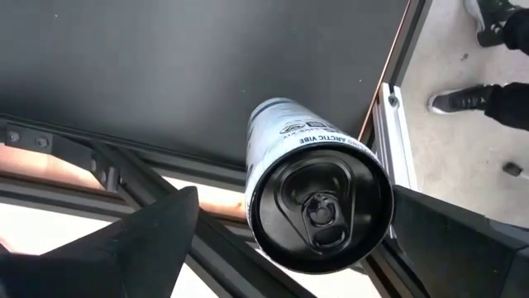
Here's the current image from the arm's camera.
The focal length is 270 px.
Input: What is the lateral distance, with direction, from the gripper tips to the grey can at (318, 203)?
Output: right 9mm
